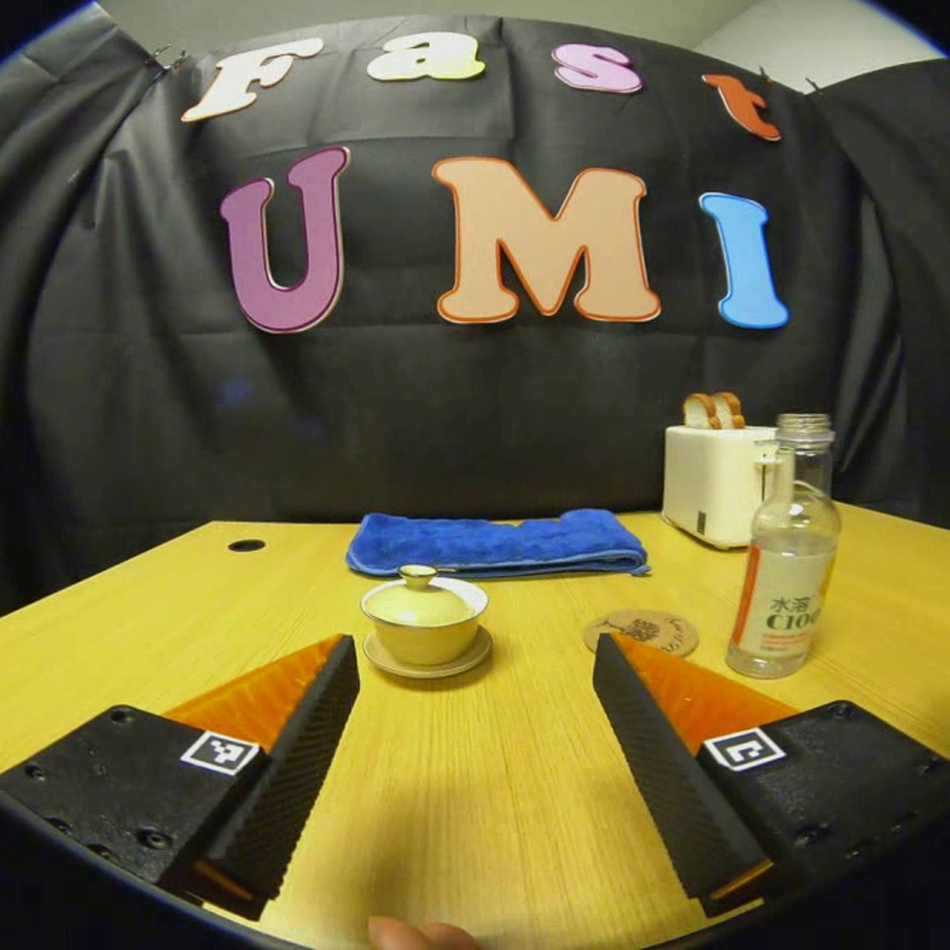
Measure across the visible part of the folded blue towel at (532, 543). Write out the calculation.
Physical size ≈ 30.8 cm
Edge pixels: (348, 547), (640, 541)
Apparent size = sqrt((640 - 348)^2 + (547 - 541)^2) = 292 px
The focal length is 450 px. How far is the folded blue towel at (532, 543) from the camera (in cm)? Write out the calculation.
Distance from the camera = focal length * physical size / apparent size = 450 * 30.8 / 292 = 47.5 cm
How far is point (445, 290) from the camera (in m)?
0.608
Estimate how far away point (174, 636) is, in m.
0.288
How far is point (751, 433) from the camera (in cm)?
43.2
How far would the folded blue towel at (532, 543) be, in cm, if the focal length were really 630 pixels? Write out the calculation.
Distance from the camera = focal length * physical size / apparent size = 630 * 30.8 / 292 = 66.5 cm
